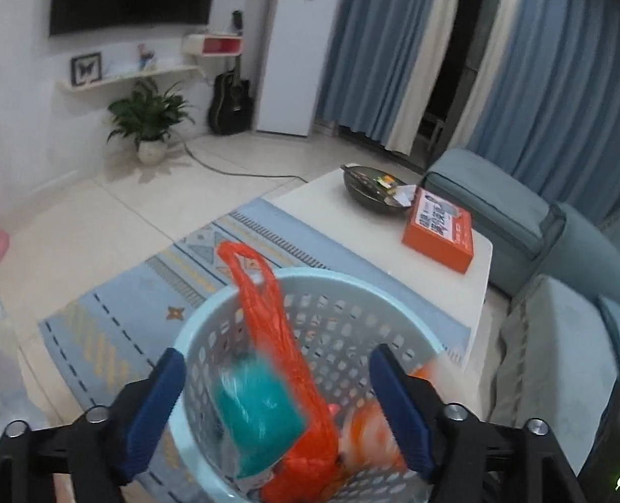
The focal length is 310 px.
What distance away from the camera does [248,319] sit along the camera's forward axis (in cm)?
27.6

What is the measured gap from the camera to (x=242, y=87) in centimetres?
215.9

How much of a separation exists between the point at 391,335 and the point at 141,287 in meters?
0.486

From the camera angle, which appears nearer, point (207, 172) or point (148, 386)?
point (148, 386)

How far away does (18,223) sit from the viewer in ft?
3.492

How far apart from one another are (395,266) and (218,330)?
1.992 feet

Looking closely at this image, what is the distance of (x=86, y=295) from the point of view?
0.499 m

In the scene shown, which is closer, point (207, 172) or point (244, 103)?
point (207, 172)

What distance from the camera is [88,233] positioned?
1.146 m

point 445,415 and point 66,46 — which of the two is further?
point 66,46

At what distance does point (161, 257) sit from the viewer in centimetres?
63.5

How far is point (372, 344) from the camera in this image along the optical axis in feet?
1.161

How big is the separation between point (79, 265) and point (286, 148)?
171.0 centimetres

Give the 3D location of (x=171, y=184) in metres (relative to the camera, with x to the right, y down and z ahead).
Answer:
(-0.760, -0.385, 1.581)

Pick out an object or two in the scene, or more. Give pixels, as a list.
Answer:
- teal wrapper [263, 413]

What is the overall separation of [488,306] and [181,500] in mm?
1550

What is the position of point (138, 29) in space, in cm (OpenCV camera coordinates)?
(-93.3, -132.0, 124.6)

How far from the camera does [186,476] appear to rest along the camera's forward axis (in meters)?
0.326
